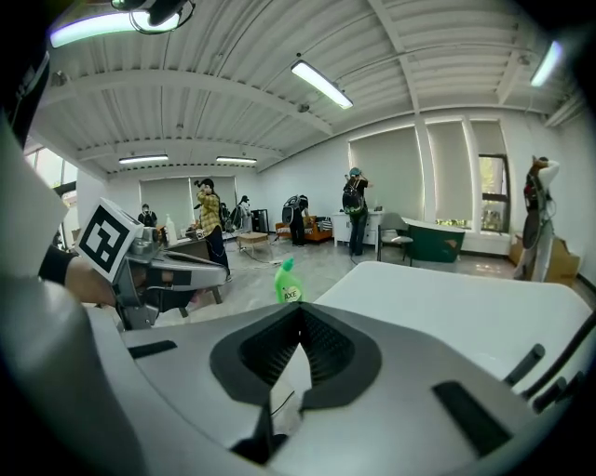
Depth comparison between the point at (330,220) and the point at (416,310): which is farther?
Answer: the point at (330,220)
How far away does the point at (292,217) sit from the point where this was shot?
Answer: around 3.14 m
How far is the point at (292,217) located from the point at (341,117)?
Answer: around 2.41 m
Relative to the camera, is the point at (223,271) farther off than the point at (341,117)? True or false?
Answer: false
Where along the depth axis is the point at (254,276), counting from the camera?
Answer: around 1.95 m
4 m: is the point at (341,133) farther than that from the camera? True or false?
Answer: false
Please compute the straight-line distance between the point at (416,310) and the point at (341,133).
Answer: around 3.53 m
